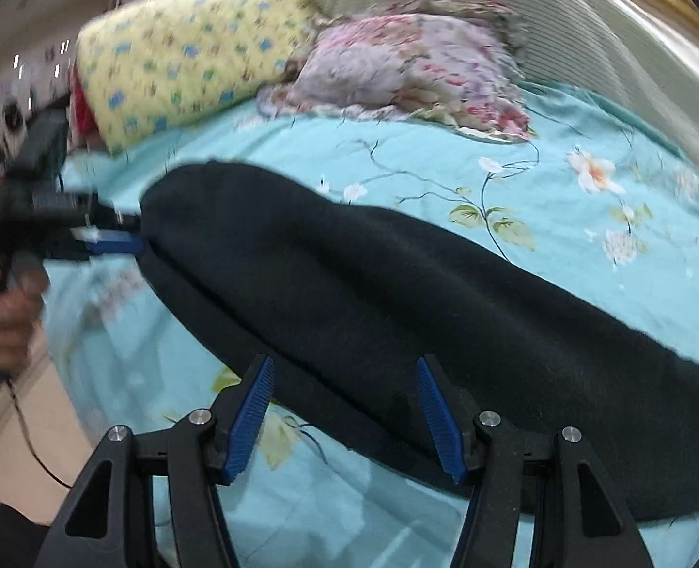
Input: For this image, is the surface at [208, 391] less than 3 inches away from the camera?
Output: no
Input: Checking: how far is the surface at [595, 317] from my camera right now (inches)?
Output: 5.1 inches
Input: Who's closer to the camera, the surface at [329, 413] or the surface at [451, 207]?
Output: the surface at [329, 413]
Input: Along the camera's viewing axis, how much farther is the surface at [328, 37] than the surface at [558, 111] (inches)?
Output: 3.7 inches
